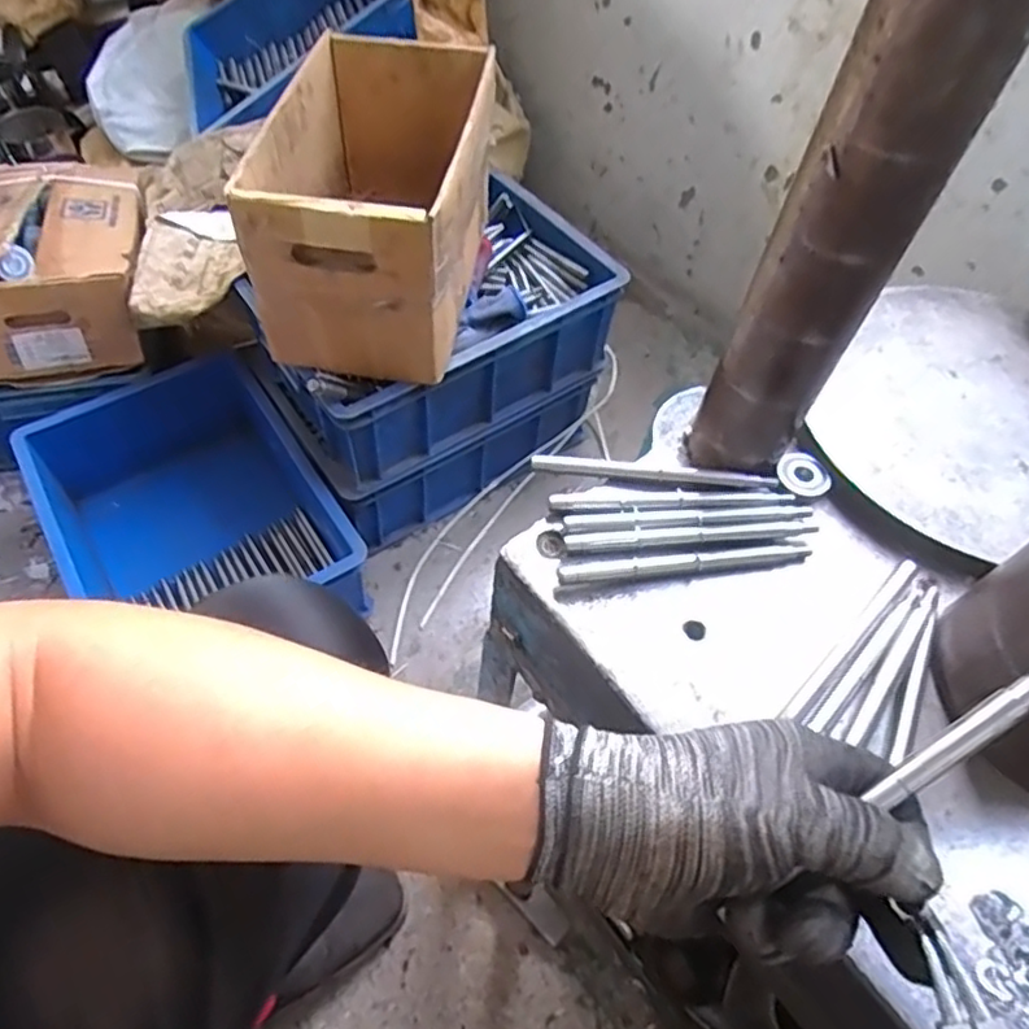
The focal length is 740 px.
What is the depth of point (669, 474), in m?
0.506
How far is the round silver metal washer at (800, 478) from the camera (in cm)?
50.7
